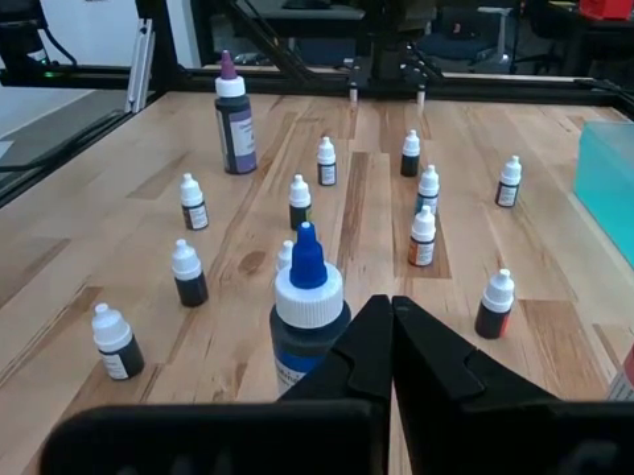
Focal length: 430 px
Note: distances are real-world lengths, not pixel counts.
The spot at (330, 308) and the spot at (588, 367): distance? I get 7.1 in.
Pick the nearer of the spot at (316, 41) and the spot at (36, 21). The spot at (36, 21) is nearer.
Tell me the distance from the viewpoint to the spot at (143, 420). Somewhere near 1.4 in.
distance camera the spot at (205, 366) It's 10.2 in away.
Where along the depth axis is the spot at (425, 181), counting from the camera? Close to 14.6 in.
Let me know the depth of the spot at (330, 308). 6.7 in or so.
The spot at (425, 181) to the spot at (205, 366), how far? Close to 9.1 in.
If I'm looking through this camera, how far away is the spot at (588, 367)? 9.6 in or so.
